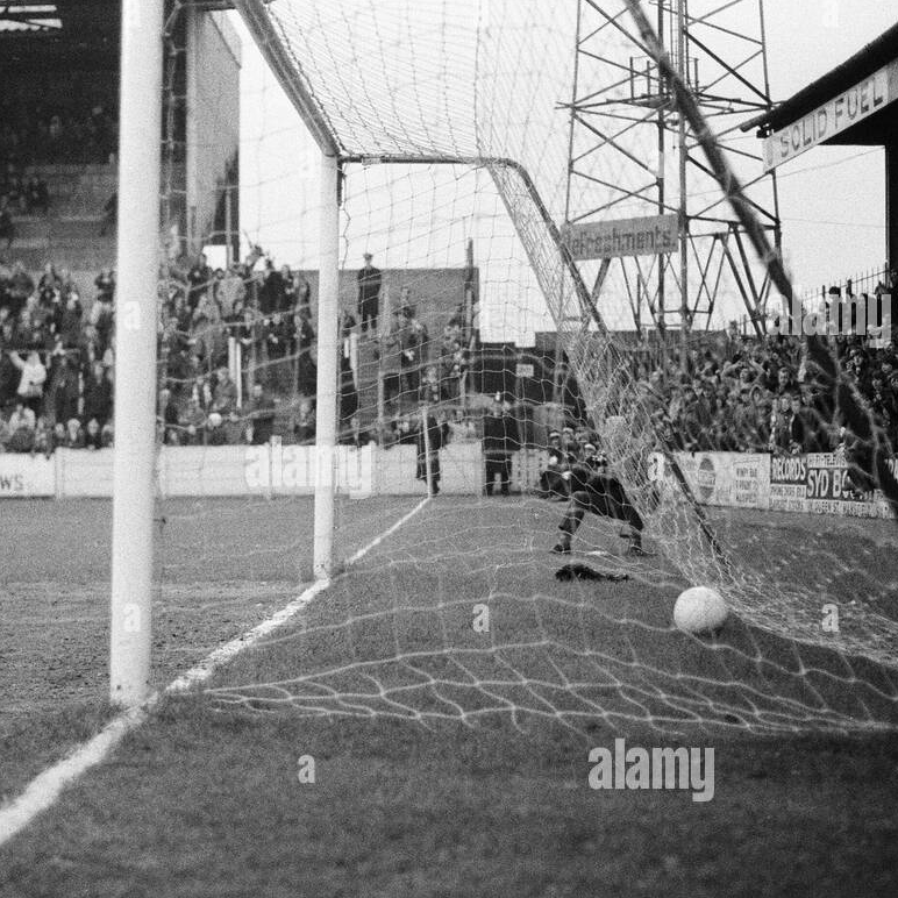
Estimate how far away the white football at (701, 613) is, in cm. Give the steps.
Endpoints: (672, 610), (730, 610)
True span: about 28.5 cm
Span in pixels = 730 - 672 = 58 px
Focal length: about 1310 px
Distance = focal length * true span / span in pixels = 1310 * 28.5 / 58 = 643.7 cm
